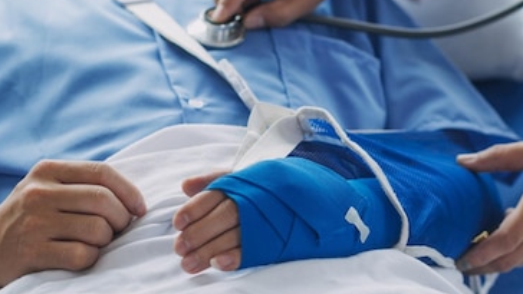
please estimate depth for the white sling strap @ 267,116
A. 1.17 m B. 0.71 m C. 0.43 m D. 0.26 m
A.
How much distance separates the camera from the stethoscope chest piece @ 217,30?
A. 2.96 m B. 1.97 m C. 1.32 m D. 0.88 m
C.
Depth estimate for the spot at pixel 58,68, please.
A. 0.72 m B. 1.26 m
B.
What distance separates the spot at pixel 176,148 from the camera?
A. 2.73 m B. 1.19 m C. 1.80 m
B.
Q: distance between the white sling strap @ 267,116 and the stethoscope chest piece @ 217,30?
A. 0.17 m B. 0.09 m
A.
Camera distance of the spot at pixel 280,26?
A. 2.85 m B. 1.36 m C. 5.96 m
B.
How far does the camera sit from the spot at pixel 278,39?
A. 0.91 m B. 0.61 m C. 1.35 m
C.
